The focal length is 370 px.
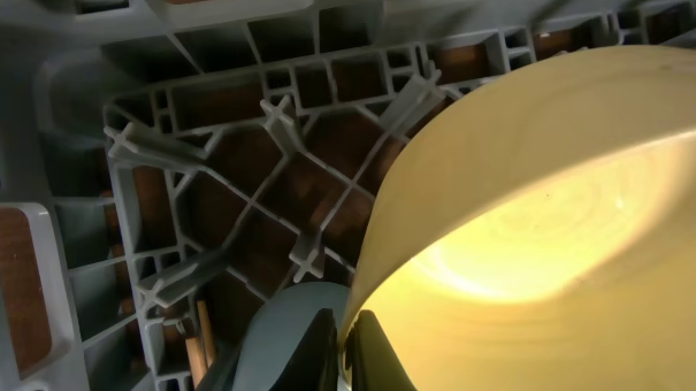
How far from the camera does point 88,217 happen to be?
7.02 inches

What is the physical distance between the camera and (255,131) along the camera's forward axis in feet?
0.685

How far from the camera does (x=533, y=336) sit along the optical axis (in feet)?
0.462

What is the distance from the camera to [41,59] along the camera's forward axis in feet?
0.481

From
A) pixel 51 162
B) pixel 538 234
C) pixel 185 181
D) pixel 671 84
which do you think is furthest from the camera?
pixel 185 181

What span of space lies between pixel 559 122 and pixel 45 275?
0.185m

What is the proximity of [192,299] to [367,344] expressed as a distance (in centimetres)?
15.2

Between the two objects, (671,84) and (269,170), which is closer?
(671,84)

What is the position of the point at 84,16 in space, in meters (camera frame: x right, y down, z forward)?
(-0.096, -0.065, 0.132)

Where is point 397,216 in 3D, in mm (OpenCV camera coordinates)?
(11, 5, 83)

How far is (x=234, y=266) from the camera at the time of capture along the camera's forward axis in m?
0.201

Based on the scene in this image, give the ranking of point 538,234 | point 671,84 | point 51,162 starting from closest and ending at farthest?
point 671,84 < point 538,234 < point 51,162

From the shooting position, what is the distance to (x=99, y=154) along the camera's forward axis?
19.5 cm

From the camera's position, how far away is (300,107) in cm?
20.3

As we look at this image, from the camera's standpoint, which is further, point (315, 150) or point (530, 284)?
point (315, 150)

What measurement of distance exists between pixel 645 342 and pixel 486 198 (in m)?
0.112

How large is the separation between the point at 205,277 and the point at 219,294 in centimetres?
4.7

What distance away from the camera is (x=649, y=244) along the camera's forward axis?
0.432ft

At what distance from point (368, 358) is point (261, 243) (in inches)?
5.98

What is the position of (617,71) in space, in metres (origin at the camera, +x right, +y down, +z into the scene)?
(0.056, -0.026, 0.078)

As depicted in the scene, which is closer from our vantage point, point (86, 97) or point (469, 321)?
point (469, 321)

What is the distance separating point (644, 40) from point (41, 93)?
12.12 inches

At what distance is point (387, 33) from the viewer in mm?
190
